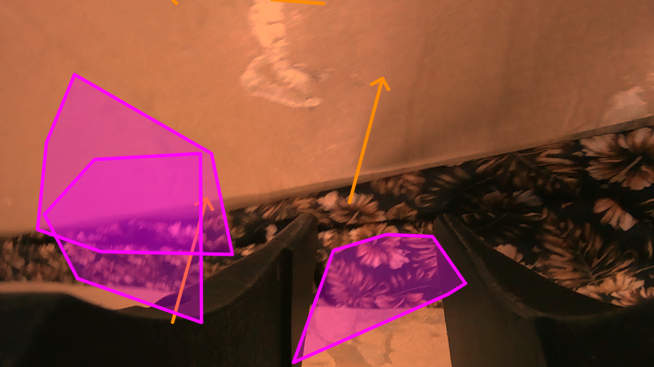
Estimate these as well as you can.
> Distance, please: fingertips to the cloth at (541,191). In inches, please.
2.3 inches
